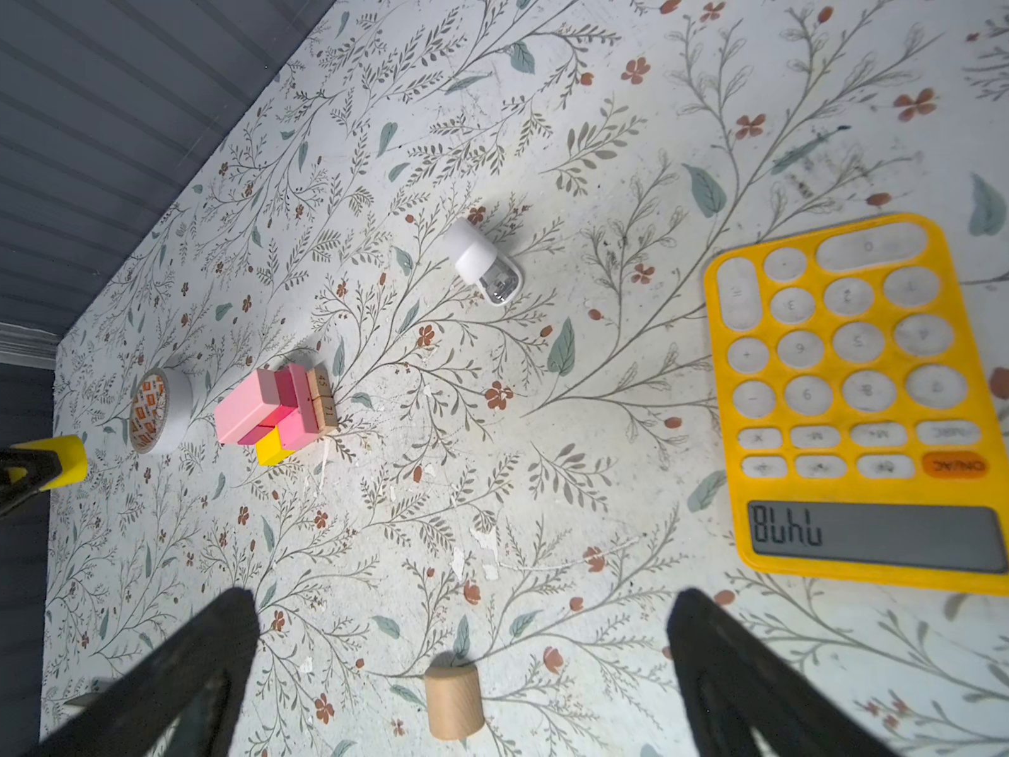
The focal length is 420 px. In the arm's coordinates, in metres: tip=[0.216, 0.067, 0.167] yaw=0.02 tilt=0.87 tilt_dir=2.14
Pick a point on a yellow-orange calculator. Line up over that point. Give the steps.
Yellow-orange calculator: pixel (866, 453)
Spot straight below the gripper: (618, 534)
Offset right in the picture ≈ 0.103 m
Offset up in the picture ≈ 0.035 m
Picture right, in the arm's axes = (cos(yaw), sin(yaw)) = (cos(0.02), sin(0.02)) = (1.000, 0.020)
Picture up, in the arm's axes = (-sin(yaw), cos(yaw)) = (-0.020, 1.000)
Move = offset right × picture right + offset up × picture up = 0.103 × (1.000, 0.020) + 0.035 × (-0.020, 1.000) = (0.102, 0.037) m
Goal = tip + move = (0.216, 0.067) + (0.102, 0.037) = (0.318, 0.104) m
Length of the move = √(0.102² + 0.037²) = 0.109 m
Lined up already (within 0.02 m)? 0.109 ≥ 0.02, so no
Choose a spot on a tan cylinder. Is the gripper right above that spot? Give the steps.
Tan cylinder: pixel (454, 687)
Spot straight below the gripper: (618, 534)
Offset right in the picture ≈ -0.097 m
Offset up in the picture ≈ -0.082 m
Picture right, in the arm's axes = (cos(yaw), sin(yaw)) = (cos(0.02), sin(0.02)) = (1.000, 0.020)
Picture up, in the arm's axes = (-sin(yaw), cos(yaw)) = (-0.020, 1.000)
Move = offset right × picture right + offset up × picture up = -0.097 × (1.000, 0.020) + (-0.082) × (-0.020, 1.000) = (-0.095, -0.084) m
Goal = tip + move = (0.216, 0.067) + (-0.095, -0.084) = (0.121, -0.017) m
Length of the move = √((-0.095)² + (-0.084)²) = 0.127 m
Lined up (within 0.02 m)? 0.127 ≥ 0.02, so no
